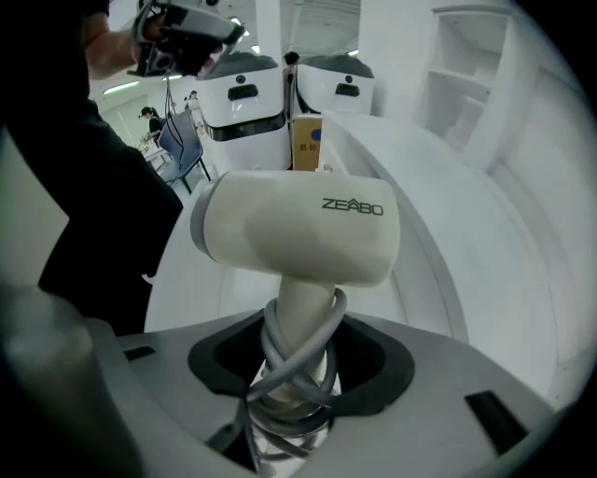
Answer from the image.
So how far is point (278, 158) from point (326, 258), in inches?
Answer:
38.3 inches.
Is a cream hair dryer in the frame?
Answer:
Yes.
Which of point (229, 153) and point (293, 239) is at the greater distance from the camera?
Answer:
Point (229, 153).
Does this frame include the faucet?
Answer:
No.
